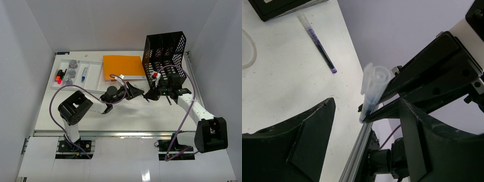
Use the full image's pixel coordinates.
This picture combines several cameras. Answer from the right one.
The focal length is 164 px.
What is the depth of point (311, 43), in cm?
33.3
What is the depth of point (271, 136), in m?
0.061
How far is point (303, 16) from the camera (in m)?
0.314
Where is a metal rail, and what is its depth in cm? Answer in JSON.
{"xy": [352, 161], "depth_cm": 38.1}
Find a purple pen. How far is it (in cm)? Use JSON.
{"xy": [319, 44], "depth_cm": 34.7}
